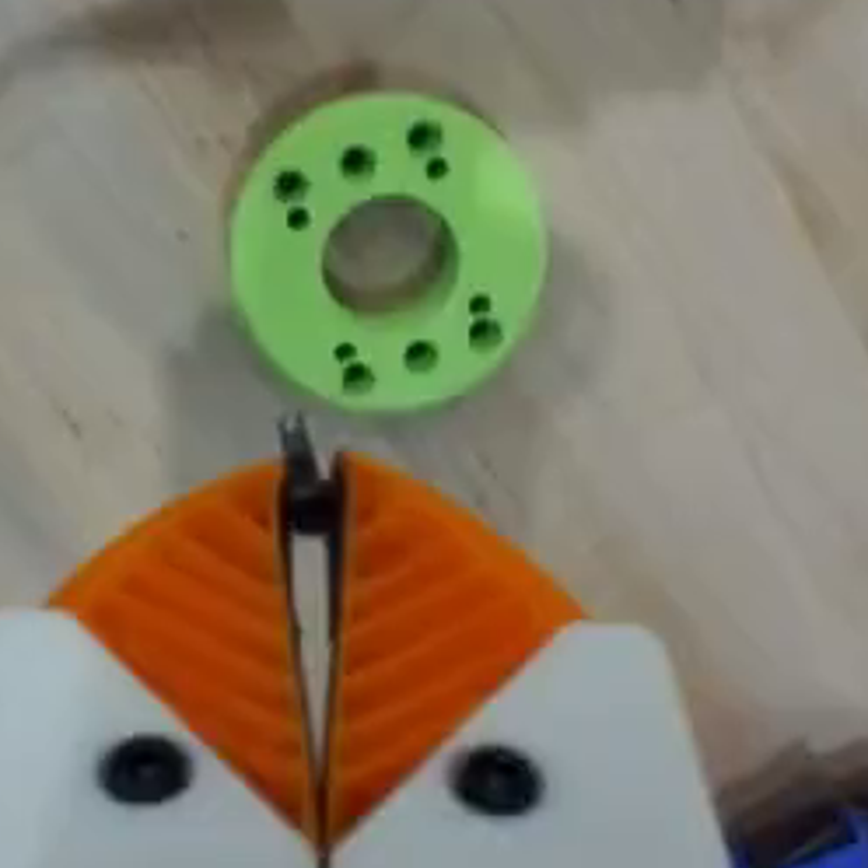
Prompt: camera to the green disc at x=386, y=148 distance pls
[m]
Response: 0.343

Prompt: How wide is the green disc at x=386, y=148 where the fingers would close on it, in m?
Response: 0.086

Prompt: Estimate the true distance between the green disc at x=386, y=148 and the small dark screw at x=145, y=764. [m]
Response: 0.233

Prompt: Say the depth of the small dark screw at x=145, y=764. [m]
Response: 0.146

